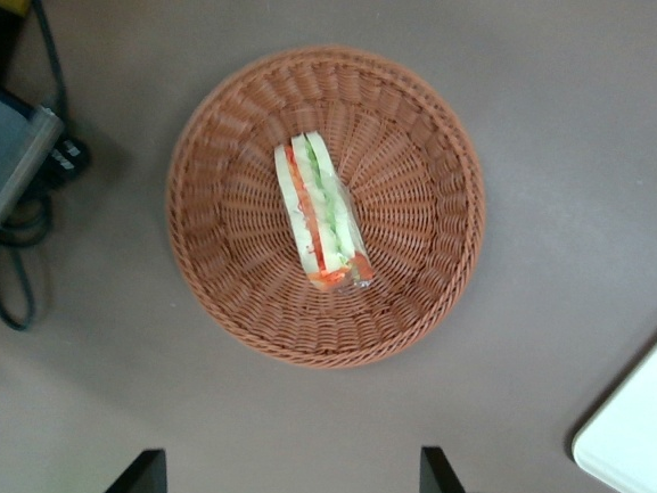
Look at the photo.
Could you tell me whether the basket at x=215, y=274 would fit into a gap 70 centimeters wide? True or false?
True.
